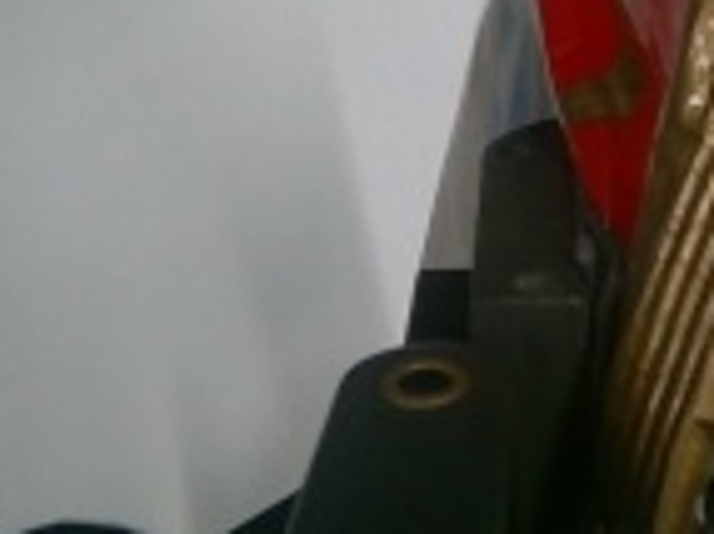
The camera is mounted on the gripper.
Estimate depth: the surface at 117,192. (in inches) 13.9 inches.
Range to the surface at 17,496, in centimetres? 33.2 centimetres.
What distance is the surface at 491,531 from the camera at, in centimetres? 6.2 centimetres.
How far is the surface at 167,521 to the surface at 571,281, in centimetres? 26.8 centimetres.
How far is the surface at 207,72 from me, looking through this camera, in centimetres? 36.5 centimetres.
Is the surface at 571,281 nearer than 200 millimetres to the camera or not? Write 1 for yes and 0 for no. 1
